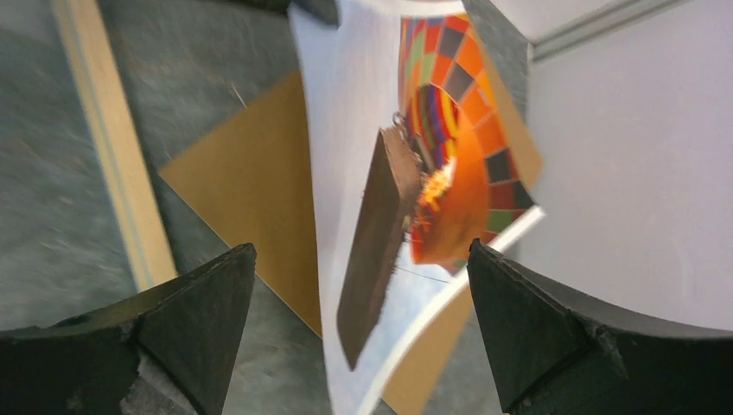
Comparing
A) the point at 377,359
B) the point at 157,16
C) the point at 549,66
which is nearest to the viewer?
the point at 157,16

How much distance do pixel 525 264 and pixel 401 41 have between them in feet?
1.106

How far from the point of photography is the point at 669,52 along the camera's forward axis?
0.458 m

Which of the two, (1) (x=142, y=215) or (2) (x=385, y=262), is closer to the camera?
(1) (x=142, y=215)

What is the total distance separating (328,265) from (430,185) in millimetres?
143

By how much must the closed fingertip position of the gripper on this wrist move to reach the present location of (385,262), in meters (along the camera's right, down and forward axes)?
(0.020, 0.032, 0.191)

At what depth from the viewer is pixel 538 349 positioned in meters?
0.089

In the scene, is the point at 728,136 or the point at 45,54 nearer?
the point at 45,54

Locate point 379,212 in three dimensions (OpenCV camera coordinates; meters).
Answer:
(0.013, 0.003, 0.341)

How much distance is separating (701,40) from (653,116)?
0.096m

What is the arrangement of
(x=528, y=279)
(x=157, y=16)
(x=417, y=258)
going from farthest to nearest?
(x=417, y=258), (x=157, y=16), (x=528, y=279)

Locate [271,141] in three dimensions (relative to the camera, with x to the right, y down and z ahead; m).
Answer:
(-0.071, -0.052, 0.286)

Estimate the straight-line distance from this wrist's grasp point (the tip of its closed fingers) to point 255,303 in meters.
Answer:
0.151

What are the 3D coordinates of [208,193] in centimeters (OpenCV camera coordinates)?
(-10.6, -1.1, 25.3)

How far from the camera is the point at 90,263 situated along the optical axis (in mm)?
212

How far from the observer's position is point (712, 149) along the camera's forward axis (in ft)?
1.308

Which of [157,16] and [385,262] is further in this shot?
[385,262]

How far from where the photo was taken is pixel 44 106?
0.207m

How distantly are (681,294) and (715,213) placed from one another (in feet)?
0.297

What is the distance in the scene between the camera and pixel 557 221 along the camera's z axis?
0.504 m

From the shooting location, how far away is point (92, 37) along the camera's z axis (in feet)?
0.681

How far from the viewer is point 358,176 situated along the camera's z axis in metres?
0.331

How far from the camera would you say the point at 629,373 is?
58mm

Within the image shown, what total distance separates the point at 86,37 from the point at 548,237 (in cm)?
52.2

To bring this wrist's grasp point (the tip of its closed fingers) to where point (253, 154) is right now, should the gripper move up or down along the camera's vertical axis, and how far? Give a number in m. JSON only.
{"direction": "up", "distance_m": 0.057}

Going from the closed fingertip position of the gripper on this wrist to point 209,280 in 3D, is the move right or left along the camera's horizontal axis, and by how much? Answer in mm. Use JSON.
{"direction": "left", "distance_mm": 42}

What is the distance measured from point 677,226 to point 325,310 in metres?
0.391
